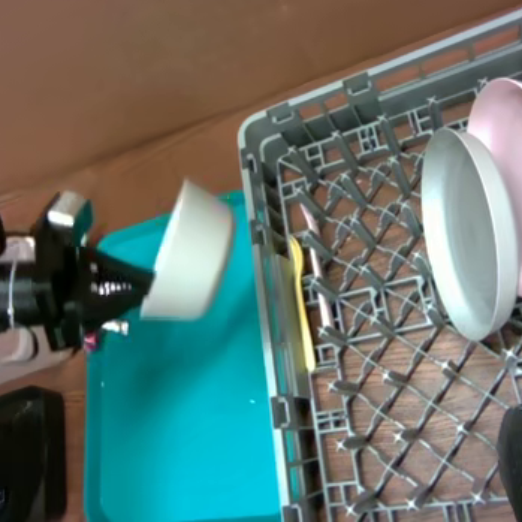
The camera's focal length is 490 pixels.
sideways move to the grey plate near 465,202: 17 cm right
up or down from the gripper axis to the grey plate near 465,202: down
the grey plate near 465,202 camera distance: 43 cm
